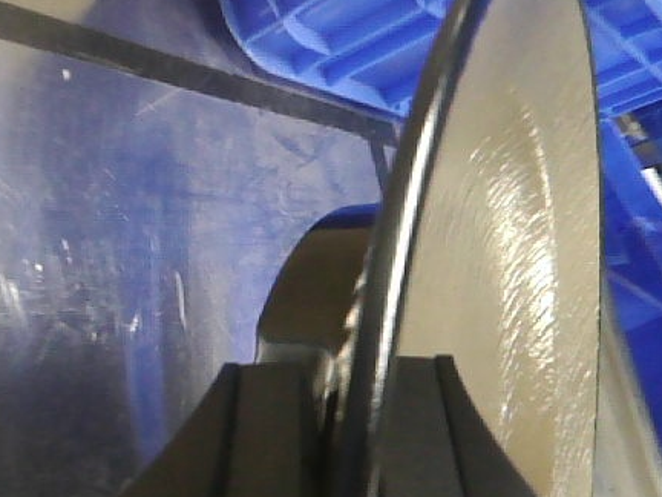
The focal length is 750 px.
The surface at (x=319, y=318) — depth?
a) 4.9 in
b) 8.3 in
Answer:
a
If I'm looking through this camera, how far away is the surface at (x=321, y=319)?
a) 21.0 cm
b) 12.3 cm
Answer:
b
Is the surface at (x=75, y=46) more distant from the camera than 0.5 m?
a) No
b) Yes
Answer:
a
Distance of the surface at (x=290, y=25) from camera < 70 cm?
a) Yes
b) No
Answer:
a
